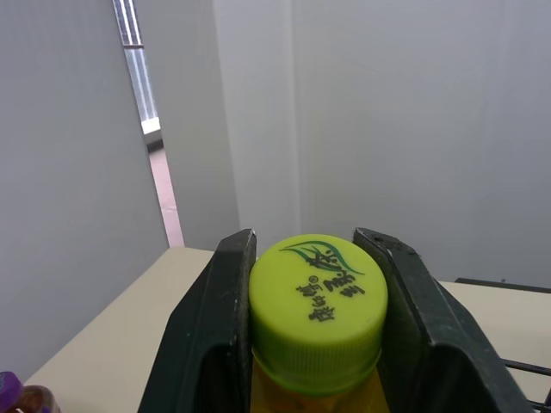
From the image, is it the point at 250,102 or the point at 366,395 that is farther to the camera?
the point at 250,102

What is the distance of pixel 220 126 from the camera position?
79.9cm

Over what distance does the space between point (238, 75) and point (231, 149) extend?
0.582 ft

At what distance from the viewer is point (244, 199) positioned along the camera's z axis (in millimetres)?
902

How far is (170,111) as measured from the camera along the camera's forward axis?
827mm

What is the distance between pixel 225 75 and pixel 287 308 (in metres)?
0.773

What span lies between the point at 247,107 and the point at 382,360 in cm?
83.5

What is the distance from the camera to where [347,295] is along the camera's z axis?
0.070 metres

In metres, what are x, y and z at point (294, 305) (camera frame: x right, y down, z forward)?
(0.003, 0.020, 0.069)

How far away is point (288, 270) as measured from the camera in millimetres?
77

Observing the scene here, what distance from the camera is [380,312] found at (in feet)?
0.221

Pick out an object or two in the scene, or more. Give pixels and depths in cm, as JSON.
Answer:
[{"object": "lime cap", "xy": [317, 297], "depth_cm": 7.0}]

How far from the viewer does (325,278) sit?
0.074 m

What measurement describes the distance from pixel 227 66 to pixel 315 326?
788 mm

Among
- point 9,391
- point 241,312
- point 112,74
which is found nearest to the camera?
point 241,312

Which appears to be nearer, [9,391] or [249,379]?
[249,379]

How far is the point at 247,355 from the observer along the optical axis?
0.067 metres

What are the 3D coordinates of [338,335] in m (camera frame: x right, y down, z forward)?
(0.012, 0.024, 0.063)
